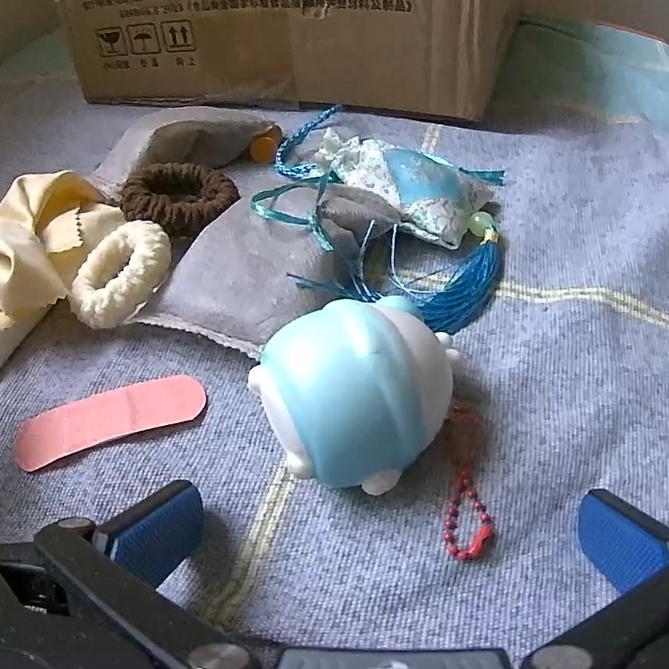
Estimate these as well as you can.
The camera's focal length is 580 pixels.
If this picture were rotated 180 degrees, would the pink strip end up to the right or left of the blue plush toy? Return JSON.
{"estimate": "right"}

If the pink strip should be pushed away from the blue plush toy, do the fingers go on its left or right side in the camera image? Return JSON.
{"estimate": "right"}

